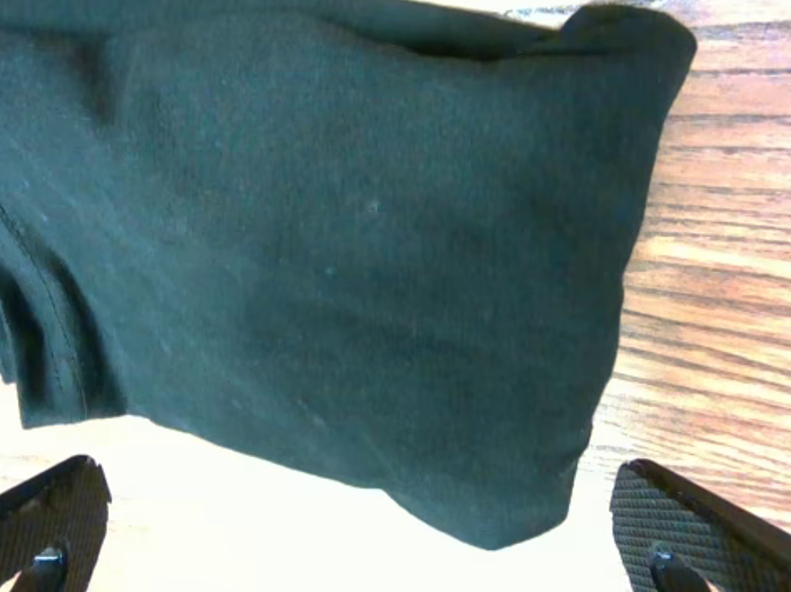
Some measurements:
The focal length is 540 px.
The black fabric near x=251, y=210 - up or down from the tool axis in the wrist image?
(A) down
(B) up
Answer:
B
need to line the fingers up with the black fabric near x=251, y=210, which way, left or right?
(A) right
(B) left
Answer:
B
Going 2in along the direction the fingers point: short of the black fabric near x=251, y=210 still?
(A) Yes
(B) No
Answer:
A
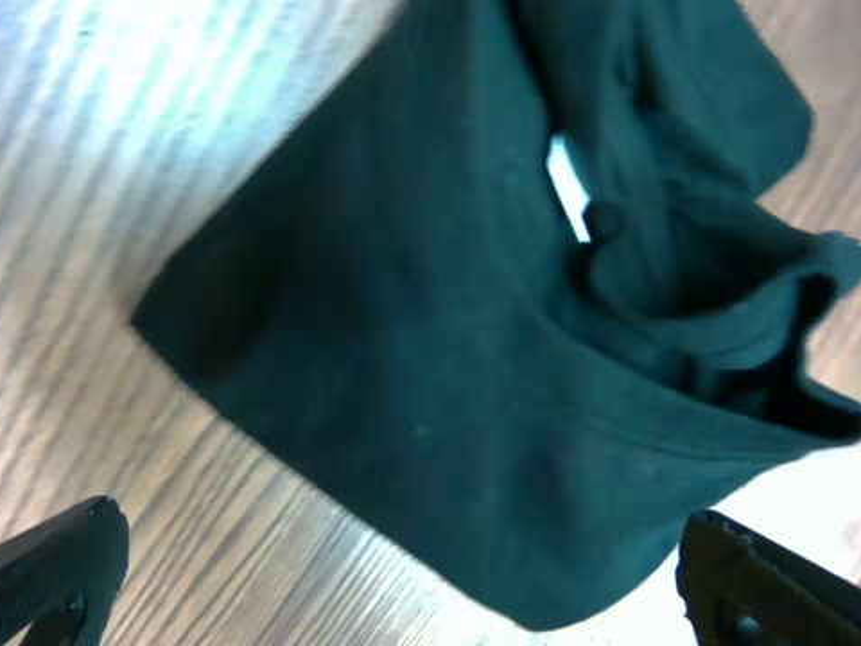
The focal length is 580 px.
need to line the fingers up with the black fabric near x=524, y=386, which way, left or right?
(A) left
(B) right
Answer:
B
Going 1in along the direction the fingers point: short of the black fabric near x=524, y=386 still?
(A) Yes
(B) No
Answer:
A
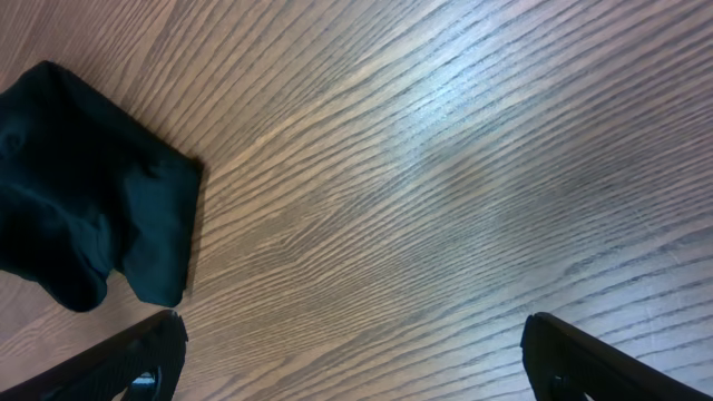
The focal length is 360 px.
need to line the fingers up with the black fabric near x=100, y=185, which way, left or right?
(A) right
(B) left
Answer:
B
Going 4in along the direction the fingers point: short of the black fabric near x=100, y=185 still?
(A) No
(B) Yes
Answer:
B
